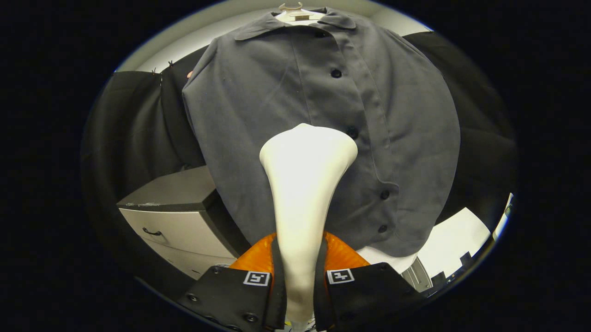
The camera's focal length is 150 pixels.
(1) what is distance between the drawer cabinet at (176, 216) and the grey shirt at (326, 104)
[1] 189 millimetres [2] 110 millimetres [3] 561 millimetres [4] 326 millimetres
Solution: [4]
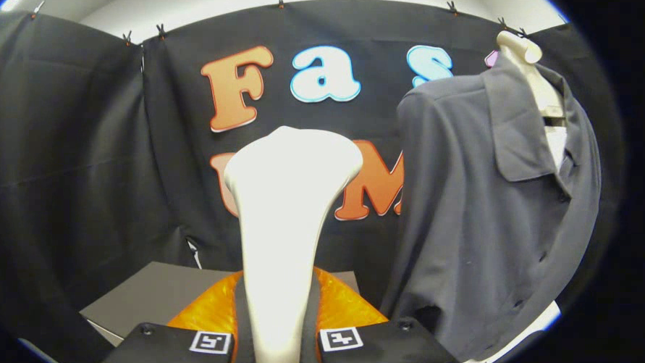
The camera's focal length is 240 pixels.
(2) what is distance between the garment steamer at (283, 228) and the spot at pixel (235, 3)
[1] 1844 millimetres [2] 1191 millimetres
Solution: [2]
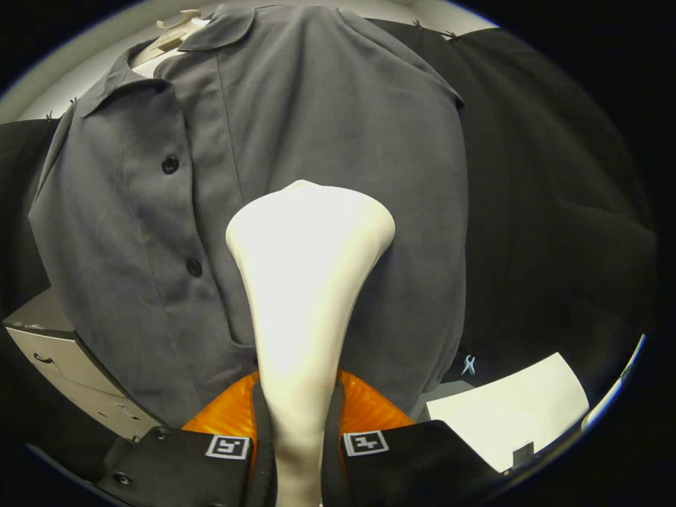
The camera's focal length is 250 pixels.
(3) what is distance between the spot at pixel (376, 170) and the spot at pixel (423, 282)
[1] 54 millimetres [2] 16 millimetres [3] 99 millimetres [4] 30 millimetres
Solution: [3]
